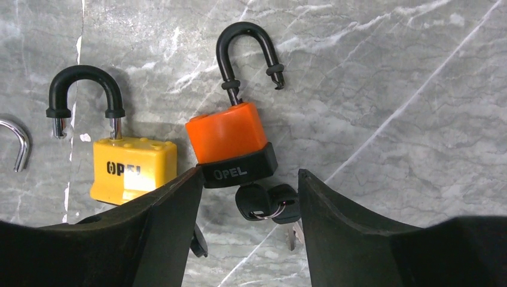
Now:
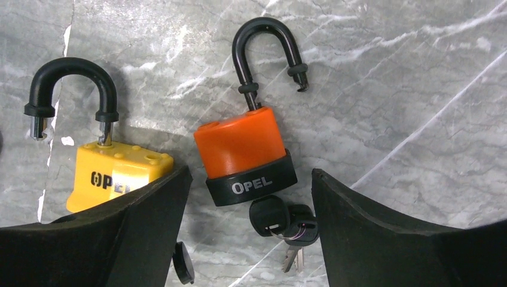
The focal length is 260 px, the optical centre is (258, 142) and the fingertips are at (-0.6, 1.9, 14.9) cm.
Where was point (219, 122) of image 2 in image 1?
[206, 116]
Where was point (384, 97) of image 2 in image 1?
[365, 77]
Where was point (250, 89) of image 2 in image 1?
[232, 86]
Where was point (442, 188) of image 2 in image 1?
[432, 161]
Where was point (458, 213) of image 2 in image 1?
[451, 186]
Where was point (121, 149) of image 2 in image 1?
[130, 141]
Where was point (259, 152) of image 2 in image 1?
[240, 143]
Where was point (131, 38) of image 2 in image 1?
[132, 42]
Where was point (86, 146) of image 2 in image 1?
[101, 141]
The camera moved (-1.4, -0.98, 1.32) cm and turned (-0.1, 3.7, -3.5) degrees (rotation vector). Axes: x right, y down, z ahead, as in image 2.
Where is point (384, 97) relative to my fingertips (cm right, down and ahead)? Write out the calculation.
Same point in image 1: (365, 77)
Lens distortion: small
Without the rotation = (365, 77) rotated by (0.1, -3.7, 3.5) degrees = (350, 84)
Parallax in x = 350 - 384 = -34 px
Pixels from centre = 350 - 258 = 92 px
Depth = (focal length * move right - pixels from centre * move ahead) / parallax = (260 * (-1.4) - 92 * 1.32) / (-34) = (-364 - 121.44) / (-34) = -485.44 / (-34) = 14.3 cm
Right of the camera = (x - centre x) * depth / focal length = (384 - 258) * 14.3 / 260 = 6.9 cm
Down from the camera = (y - centre y) * depth / focal length = (97 - 142) * 14.3 / 260 = -2.5 cm
Offset = (right, down, depth) - fingertips = (6.9, -2.5, 14.3) - (-0.6, 1.9, 14.9) = (7.5, -4.4, -0.6) cm
Would the fingertips close on that exact spot? no
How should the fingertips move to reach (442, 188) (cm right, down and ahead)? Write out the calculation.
Same point in image 1: (432, 161)
Lens distortion: small
Without the rotation = (432, 161) rotated by (0.1, -3.7, 3.5) degrees = (407, 169)
Parallax in x = 407 - 442 = -35 px
Pixels from centre = 407 - 258 = 149 px
Depth = (focal length * move right - pixels from centre * move ahead) / parallax = (260 * (-1.4) - 149 * 1.32) / (-35) = (-364 - 196.68) / (-35) = -560.68 / (-35) = 16.0 cm
Right of the camera: about 11.5 cm
Down from the camera: about 2.9 cm
Offset = (right, down, depth) - fingertips = (11.5, 2.9, 16.0) - (-0.6, 1.9, 14.9) = (12.1, 1.0, 1.1) cm
Would the fingertips close on that exact spot? no
